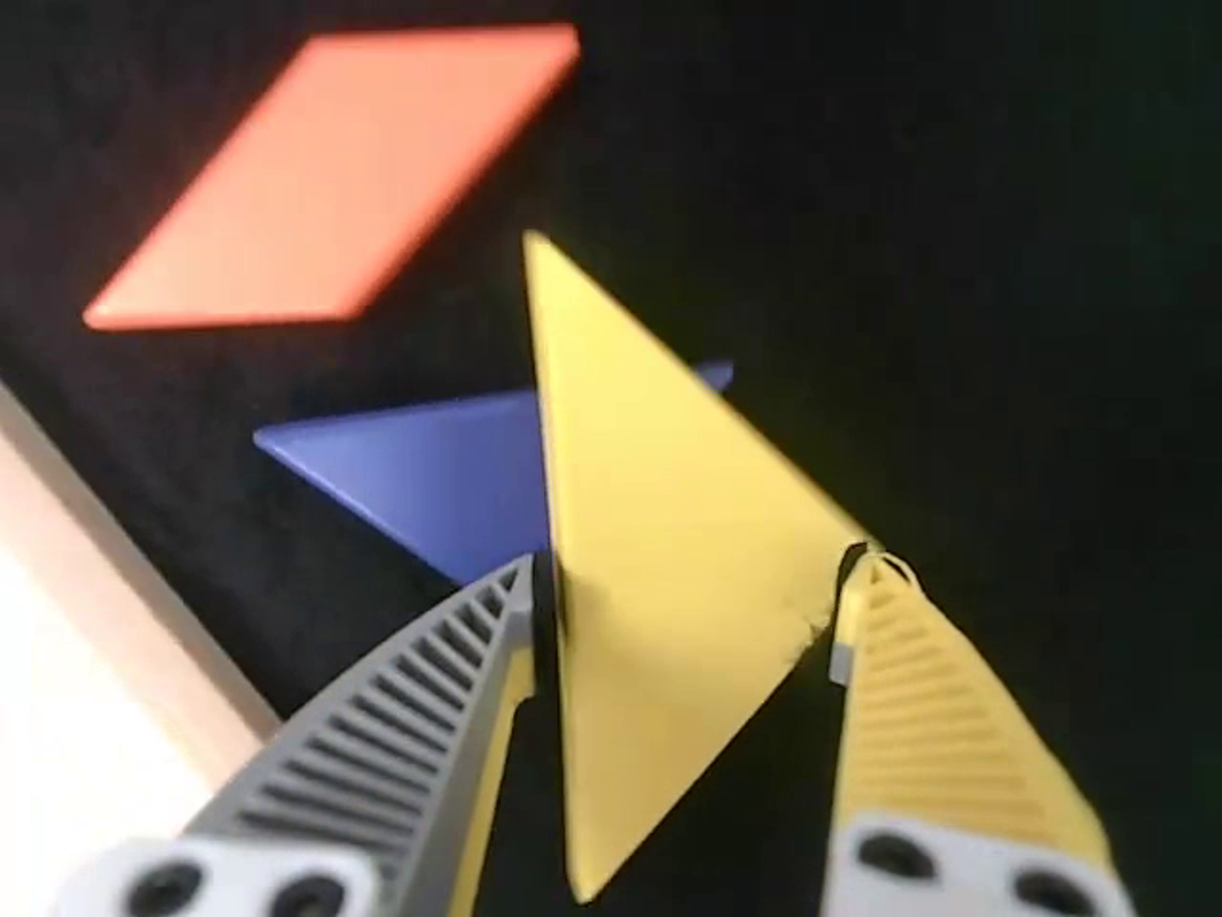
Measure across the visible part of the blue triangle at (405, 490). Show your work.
Actual size ≈ 2.2 cm
Endpoints: (394, 409), (415, 554)
Size in pixels = √((415 - 394)² + (554 - 409)²) = 147 px
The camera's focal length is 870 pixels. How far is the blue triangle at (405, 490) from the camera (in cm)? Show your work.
Depth = focal length × actual size / size in pixels = 870 × 2.2 / 147 = 13.0 cm
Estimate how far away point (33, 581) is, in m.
0.124
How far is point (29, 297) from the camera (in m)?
0.121
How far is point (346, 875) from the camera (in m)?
0.070
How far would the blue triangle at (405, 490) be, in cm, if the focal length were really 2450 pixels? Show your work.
Depth = focal length × actual size / size in pixels = 2450 × 2.2 / 147 = 36.7 cm
